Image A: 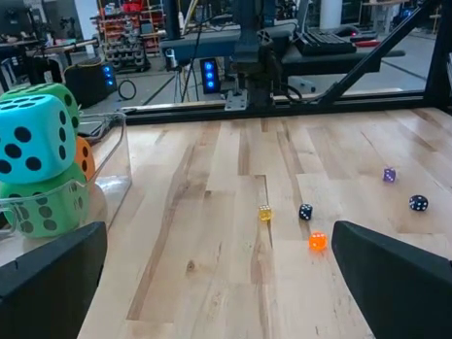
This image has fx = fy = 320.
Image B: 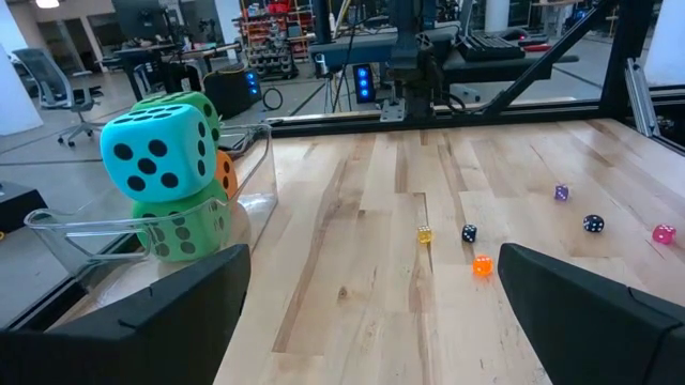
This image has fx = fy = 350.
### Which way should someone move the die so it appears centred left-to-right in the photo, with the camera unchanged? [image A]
right

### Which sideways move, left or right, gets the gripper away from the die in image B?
right

